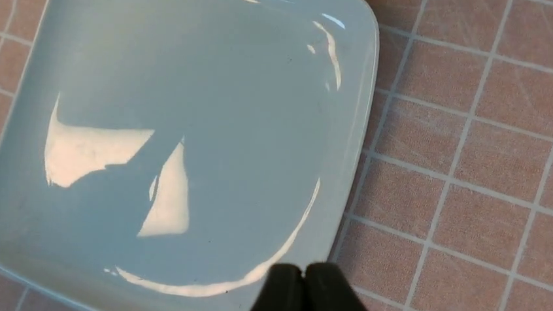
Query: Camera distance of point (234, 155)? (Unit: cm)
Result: Its depth is about 37.8cm.
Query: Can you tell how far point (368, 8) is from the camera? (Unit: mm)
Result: Around 344mm.
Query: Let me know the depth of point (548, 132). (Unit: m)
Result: I'd say 0.335m.
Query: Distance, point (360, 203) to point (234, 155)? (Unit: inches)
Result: 3.4in
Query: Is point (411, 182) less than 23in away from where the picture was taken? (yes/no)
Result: yes
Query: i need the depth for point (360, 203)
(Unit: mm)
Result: 356mm from the camera.
